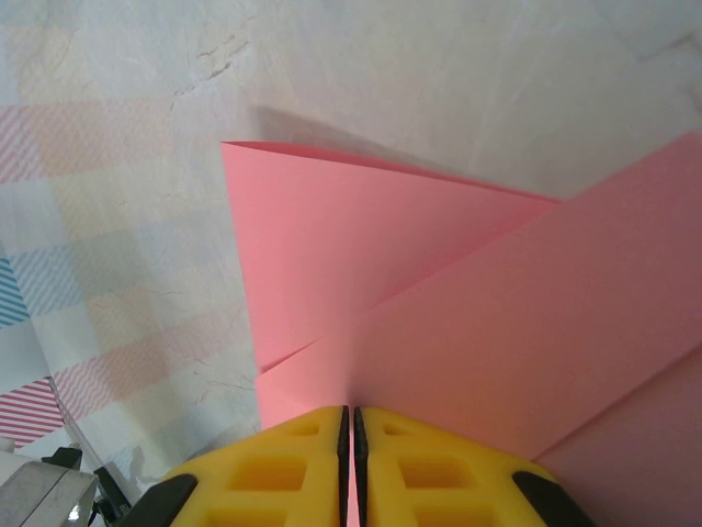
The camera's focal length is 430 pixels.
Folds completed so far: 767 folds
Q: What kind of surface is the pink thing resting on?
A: A pale, checked surface
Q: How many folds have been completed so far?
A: So far, 767 folds have been completed.
Q: Is pixel column 207, row 396 less than 11 inches from the camera? Return a boolean.
A: true
Q: Which object lies further away from the lens, pixel column 45, row 429 or the paper @ column 494, row 318?
A: pixel column 45, row 429
Q: Camera-to-pixel column 407, row 464 range? Report lengths in inches. Roughly is fine.
A: 3 inches
Q: From the camera, how far is pixel column 255, row 21? Report lengths in inches. Roughly is fine.
A: 3 inches
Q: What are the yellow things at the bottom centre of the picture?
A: Gripper fingers
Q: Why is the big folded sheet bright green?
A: It isn't green; the folded sheet is pink.
